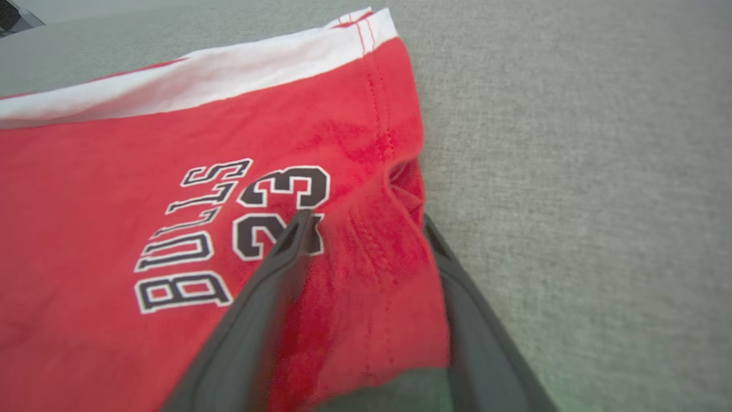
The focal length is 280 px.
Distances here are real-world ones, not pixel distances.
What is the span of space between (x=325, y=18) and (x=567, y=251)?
0.530 ft

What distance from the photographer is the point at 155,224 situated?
0.330 ft

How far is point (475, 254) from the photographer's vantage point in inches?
3.33

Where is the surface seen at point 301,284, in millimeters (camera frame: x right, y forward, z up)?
(-19, 82, -25)

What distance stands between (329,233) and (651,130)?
0.120m

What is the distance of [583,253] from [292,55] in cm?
14.1

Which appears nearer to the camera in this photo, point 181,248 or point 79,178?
point 181,248

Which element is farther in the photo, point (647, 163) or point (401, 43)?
point (401, 43)

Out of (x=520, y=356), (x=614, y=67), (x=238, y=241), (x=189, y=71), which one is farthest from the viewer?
(x=189, y=71)

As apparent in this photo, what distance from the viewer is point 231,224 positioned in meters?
0.092

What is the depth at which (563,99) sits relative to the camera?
107 mm

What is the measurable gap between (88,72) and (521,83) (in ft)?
0.800

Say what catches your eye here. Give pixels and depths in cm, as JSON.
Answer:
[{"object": "red cloth", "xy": [143, 171], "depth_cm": 11.6}]

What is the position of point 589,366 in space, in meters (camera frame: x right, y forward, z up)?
(0.058, 0.069, -0.042)

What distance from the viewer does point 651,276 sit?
2.97 inches

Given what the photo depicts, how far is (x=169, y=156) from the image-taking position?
4.68 inches

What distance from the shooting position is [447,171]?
0.324 feet

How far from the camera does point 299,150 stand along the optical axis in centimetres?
11.1
